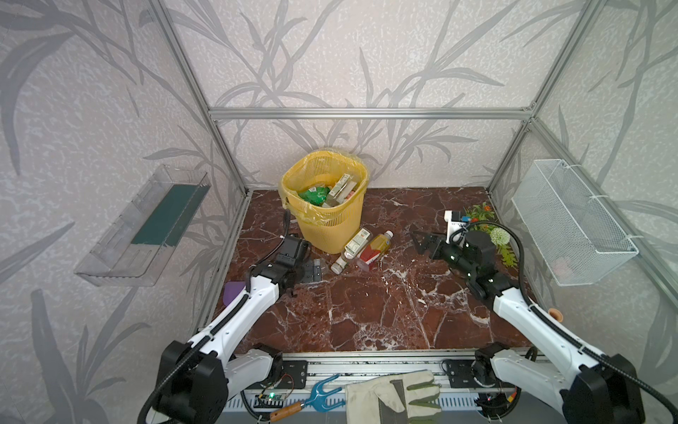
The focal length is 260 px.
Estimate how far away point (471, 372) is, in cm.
74.9
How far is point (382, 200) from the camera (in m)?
1.190
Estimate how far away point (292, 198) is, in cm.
79.8
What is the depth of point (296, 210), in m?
0.851
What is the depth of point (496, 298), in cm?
55.9
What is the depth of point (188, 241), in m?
0.883
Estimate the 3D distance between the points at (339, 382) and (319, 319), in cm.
19.1
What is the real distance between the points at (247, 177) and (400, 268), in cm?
80.7
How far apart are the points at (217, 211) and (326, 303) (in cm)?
58.9
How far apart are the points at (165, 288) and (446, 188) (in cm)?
115.7
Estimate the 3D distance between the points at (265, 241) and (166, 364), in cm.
67.1
